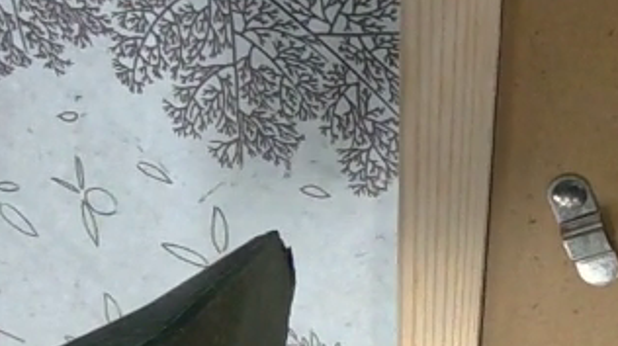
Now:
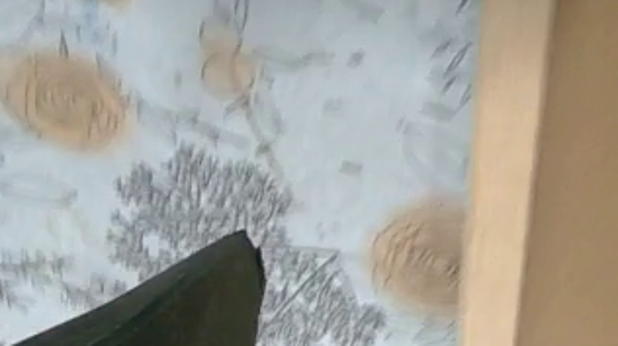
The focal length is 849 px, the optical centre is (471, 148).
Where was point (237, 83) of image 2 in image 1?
out of view
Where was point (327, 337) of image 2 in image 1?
out of view
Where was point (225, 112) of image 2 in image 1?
out of view
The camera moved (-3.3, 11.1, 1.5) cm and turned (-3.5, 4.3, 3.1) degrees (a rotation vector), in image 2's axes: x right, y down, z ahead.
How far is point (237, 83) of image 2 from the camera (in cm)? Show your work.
Same point in image 1: out of view, so can't triangulate
Depth ≈ 20.8 cm
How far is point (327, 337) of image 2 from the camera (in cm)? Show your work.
Same point in image 1: out of view, so can't triangulate
Depth ≈ 25.1 cm
